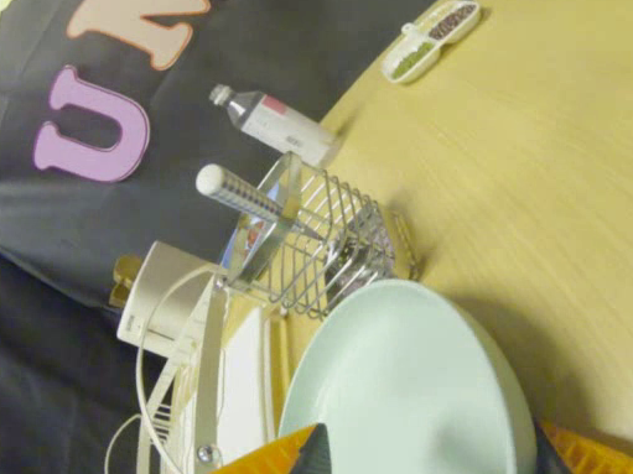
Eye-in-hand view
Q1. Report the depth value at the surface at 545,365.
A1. Around 14.2 centimeters.

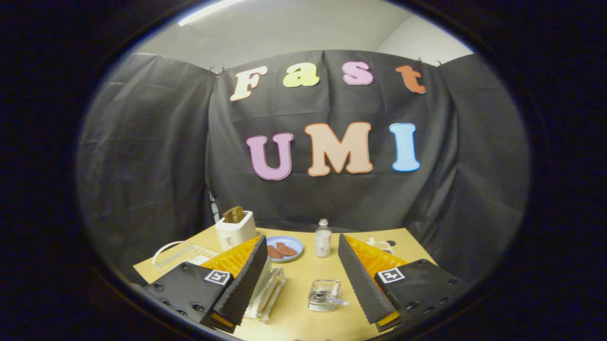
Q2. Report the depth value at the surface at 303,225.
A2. Around 94.6 centimeters.

